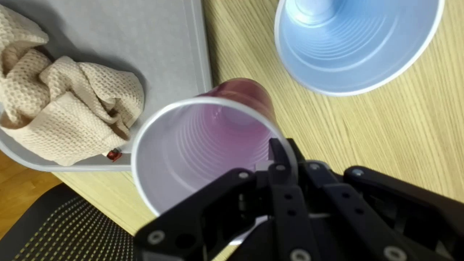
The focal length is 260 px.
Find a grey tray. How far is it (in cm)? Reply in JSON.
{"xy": [140, 36], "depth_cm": 28.0}
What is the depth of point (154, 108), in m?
0.328
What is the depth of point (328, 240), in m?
0.085
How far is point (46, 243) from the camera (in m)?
0.566
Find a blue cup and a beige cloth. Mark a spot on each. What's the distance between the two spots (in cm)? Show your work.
Blue cup: at (350, 42), depth ≈ 21.5 cm
Beige cloth: at (71, 100), depth ≈ 27.1 cm
Gap in the image plane ≈ 26.4 cm
Depth gap = 27.1 − 21.5 = 5.6 cm
Distance = √(gap in the image plane² + depth gap²) = √(26.4² + 5.6²) = 27.0 cm
